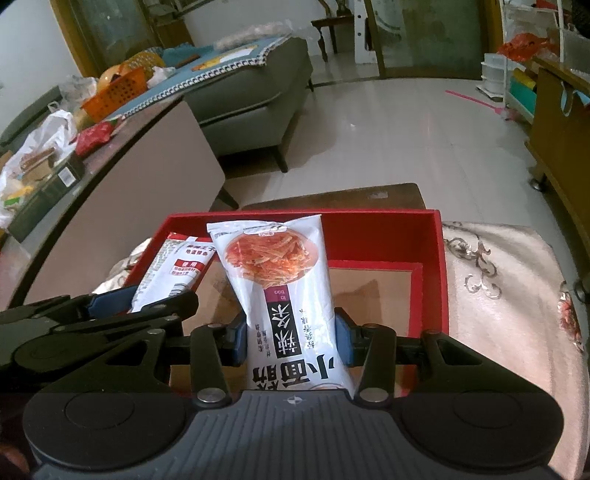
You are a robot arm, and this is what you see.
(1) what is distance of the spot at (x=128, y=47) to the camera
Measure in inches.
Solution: Looks like 54.8 inches.
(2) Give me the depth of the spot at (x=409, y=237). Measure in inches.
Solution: Maybe 8.8 inches.
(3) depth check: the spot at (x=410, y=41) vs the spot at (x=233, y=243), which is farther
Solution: The farther one is the spot at (x=410, y=41).
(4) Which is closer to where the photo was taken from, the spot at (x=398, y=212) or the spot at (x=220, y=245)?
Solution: Closer: the spot at (x=220, y=245)
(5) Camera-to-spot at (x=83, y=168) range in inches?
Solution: Maybe 16.0 inches.
